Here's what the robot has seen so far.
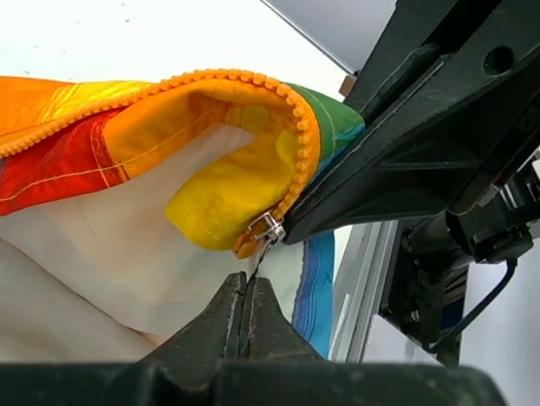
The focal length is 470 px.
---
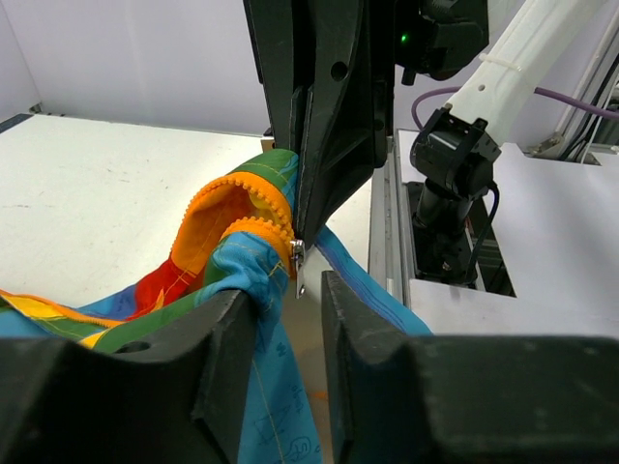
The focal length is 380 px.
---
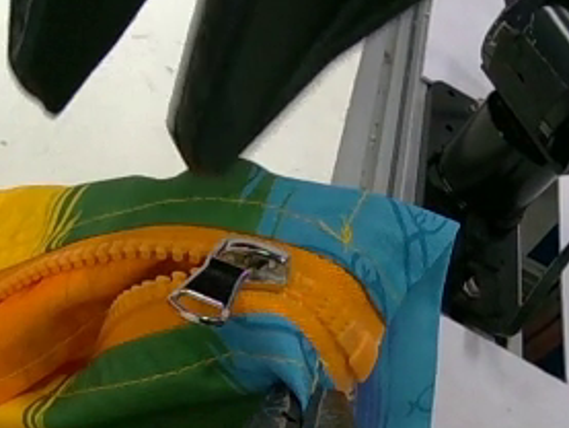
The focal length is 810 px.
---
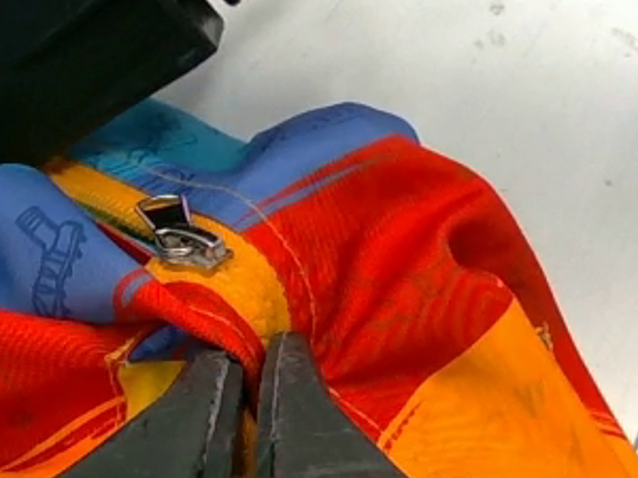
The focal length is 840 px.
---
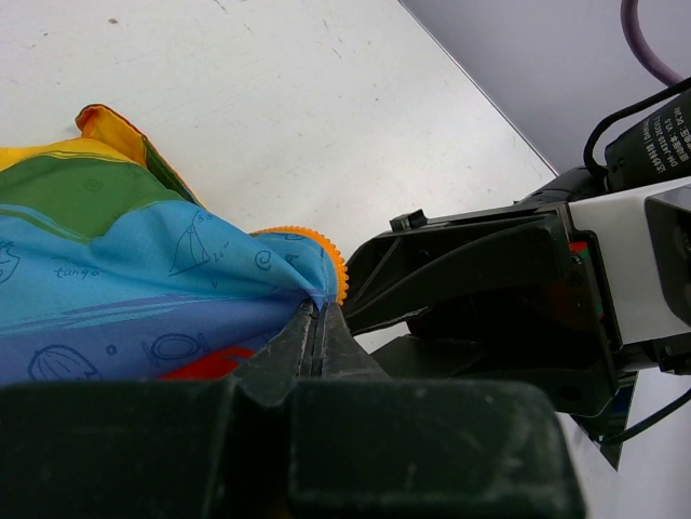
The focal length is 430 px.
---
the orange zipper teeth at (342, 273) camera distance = 15.9 cm.
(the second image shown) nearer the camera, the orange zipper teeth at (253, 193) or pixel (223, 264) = Pixel (223, 264).
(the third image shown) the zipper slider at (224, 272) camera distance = 14.2 cm.
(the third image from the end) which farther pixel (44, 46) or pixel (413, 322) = Pixel (413, 322).
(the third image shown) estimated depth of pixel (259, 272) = 14.3 cm.
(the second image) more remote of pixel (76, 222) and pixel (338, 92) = Pixel (76, 222).
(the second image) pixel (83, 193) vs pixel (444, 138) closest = Pixel (444, 138).
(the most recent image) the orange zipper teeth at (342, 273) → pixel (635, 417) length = 52.0 cm.
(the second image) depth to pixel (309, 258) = 18.0 cm.
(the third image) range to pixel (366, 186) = 47.6 cm.
